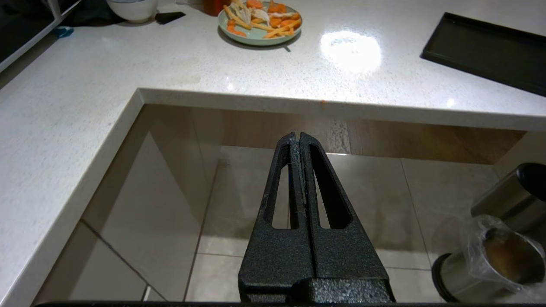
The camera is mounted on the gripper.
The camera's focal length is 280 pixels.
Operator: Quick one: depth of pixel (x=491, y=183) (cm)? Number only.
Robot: 146.9
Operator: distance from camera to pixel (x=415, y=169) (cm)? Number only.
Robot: 151.6
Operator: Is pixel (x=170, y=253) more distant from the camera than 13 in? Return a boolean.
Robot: true
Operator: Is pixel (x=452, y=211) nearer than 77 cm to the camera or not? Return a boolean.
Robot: false
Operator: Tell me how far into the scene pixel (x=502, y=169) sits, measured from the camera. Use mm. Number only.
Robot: 1480
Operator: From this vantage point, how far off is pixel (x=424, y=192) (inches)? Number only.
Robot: 55.9
